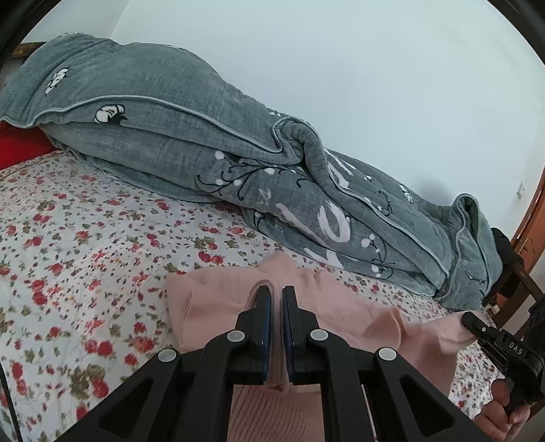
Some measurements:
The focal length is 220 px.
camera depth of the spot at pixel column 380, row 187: 0.624 metres
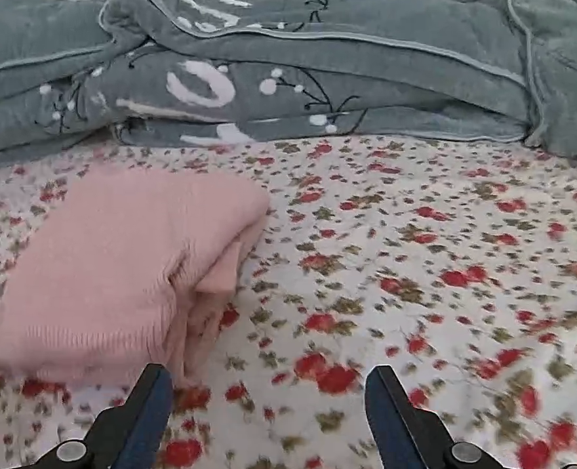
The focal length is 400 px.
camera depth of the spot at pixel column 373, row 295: 0.286 metres
